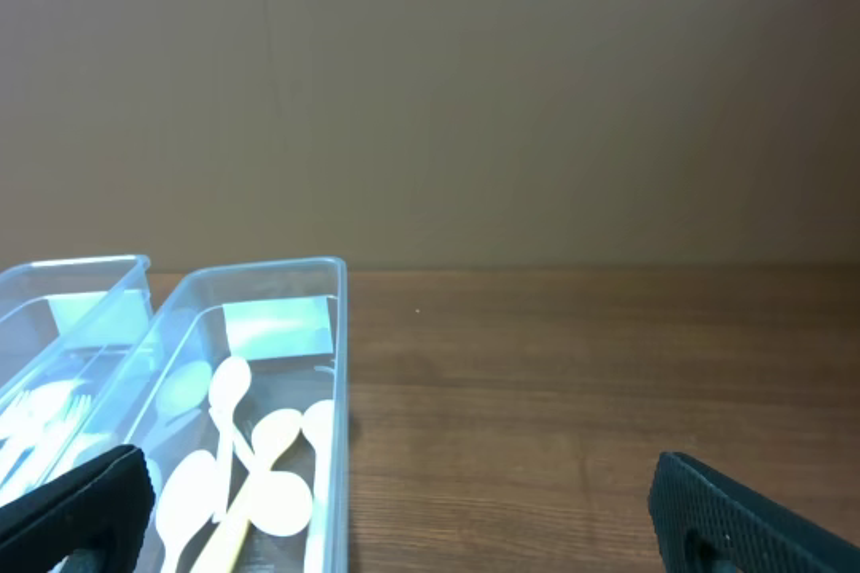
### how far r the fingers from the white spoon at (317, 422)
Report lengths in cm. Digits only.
29.5

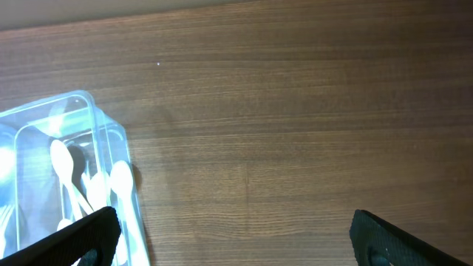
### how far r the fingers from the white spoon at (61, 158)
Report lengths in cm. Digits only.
35.3

